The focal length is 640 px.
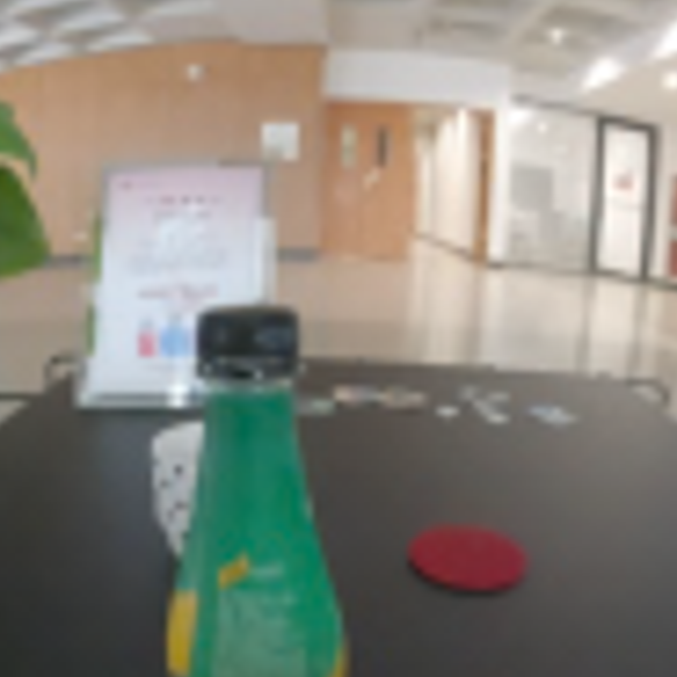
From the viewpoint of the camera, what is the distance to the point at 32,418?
2.415 feet

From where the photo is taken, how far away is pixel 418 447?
2.239 feet

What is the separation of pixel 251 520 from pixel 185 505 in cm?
24.9

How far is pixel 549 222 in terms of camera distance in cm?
696.8

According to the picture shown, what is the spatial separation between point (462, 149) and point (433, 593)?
285.16 inches

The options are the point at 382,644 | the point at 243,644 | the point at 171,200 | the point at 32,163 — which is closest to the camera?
the point at 243,644

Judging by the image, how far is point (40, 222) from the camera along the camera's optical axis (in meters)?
0.939

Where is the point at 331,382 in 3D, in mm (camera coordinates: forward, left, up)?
(946, 11, -63)

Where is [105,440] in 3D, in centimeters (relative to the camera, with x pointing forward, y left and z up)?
(66.2, 25.6, -10.4)

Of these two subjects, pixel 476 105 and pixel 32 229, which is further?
pixel 476 105

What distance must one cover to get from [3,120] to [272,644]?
1.980 feet

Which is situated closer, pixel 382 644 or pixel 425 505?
pixel 382 644

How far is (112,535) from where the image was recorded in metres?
0.459

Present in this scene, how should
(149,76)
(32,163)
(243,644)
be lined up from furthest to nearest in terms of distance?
(149,76), (32,163), (243,644)

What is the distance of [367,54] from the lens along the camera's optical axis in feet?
22.797

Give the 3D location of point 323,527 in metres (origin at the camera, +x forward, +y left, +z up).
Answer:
(0.493, 0.012, -0.150)

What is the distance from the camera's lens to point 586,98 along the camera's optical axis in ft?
21.869

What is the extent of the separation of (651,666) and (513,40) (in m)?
7.479

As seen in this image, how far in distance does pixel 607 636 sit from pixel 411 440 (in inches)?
14.74

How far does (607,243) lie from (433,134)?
2.348 m

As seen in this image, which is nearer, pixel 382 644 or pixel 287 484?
pixel 287 484

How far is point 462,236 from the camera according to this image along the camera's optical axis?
7.224m

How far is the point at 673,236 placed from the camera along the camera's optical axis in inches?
258.85
